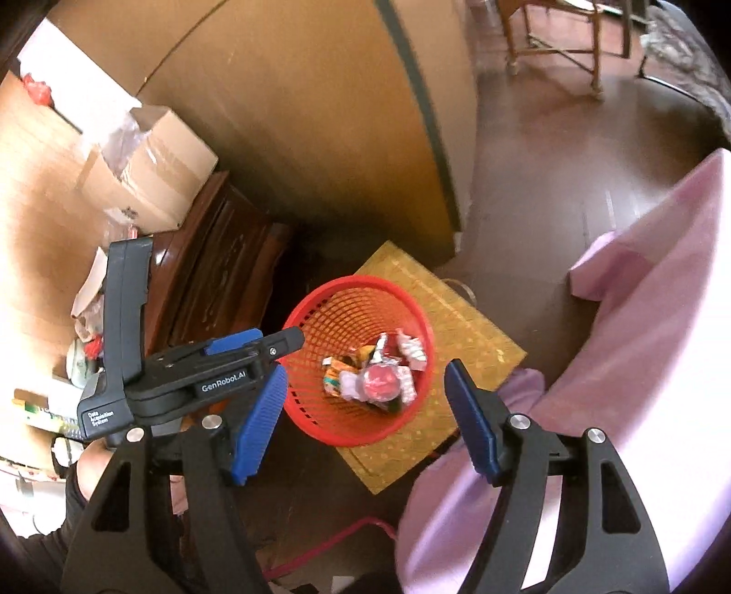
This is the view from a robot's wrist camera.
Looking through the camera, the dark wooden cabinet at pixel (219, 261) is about 518 mm away.
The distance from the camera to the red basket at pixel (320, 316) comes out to 407 mm.
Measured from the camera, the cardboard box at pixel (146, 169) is 357 mm away.
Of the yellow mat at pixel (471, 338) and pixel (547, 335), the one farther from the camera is pixel (547, 335).
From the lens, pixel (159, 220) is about 437 mm away.
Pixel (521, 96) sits 785 mm from the camera.
